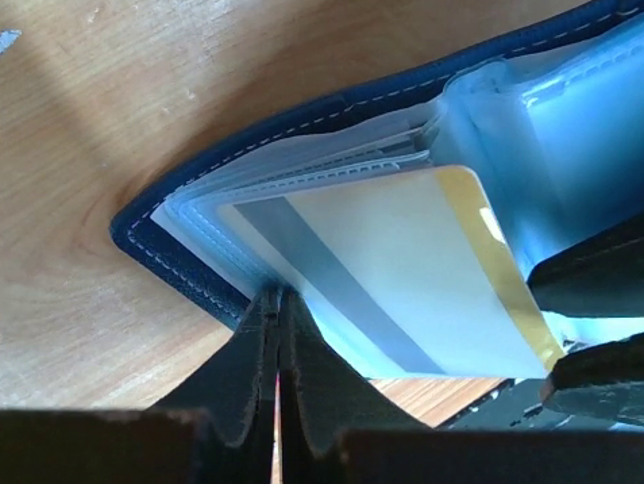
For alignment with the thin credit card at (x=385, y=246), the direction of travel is right.
